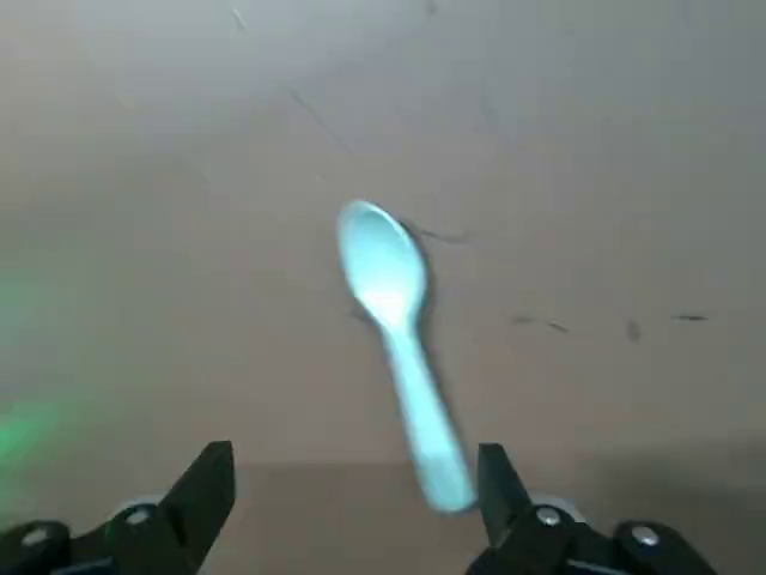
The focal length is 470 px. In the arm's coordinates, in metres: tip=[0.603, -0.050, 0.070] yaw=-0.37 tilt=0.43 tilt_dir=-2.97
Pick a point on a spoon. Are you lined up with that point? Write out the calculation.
Spoon: pixel (402, 342)
Spot straight below the gripper: (419, 361)
Gap right in the image ≈ -0.009 m
Gap up in the image ≈ 0.008 m
Image right, in the arm's axes = (cos(yaw), sin(yaw)) = (cos(-0.37), sin(-0.37)) = (0.932, -0.362)
Image up, in the arm's axes = (-sin(yaw), cos(yaw)) = (0.362, 0.932)
Move = gap right × image right + gap up × image up = -0.009 × (0.932, -0.362) + 0.008 × (0.362, 0.932) = (-0.005, 0.011) m
New position = tip + move = (0.603, -0.050) + (-0.005, 0.011) = (0.598, -0.039) m
Distance to move = √((-0.005)² + 0.011²) = 0.012 m
Lined up (within 0.02 m)? 0.012 < 0.02, so yes
